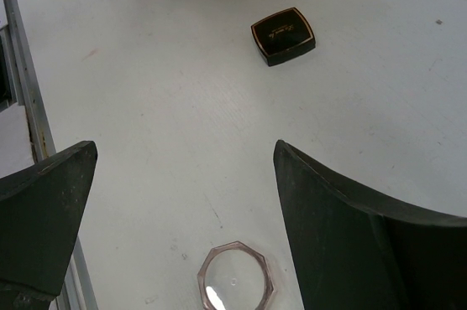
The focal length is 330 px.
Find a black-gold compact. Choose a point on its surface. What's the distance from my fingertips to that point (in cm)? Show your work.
Where the fingertips would meet: pixel (184, 150), depth ≈ 14.9 cm
Black-gold compact: pixel (283, 35), depth ≈ 40.3 cm
Forward = object depth - fingertip depth = 40.3 - 14.9 = 25.4 cm
Right of the fingertips ≈ 11.0 cm
Down from the fingertips ≈ -11.3 cm
Distance = √(forward² + right² + down²) = √(25.4² + 11.0² + (-11.3)²) = 29.9 cm
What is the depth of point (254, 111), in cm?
38.9
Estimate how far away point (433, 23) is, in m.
0.366
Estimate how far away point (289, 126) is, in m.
0.366
